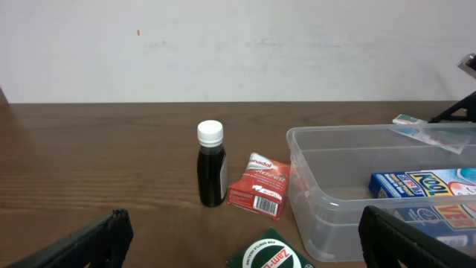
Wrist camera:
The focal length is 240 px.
Determine the left-right offset of the container at (339, 153) from the fingertips. Roughly is fine.

5 in right

How far away from the viewer does the bottle at (212, 170) sit? Roughly is fine.

Approximately 11 in

Looking at the image, is the bottle at (212, 170) situated on the gripper's left or right?

Left

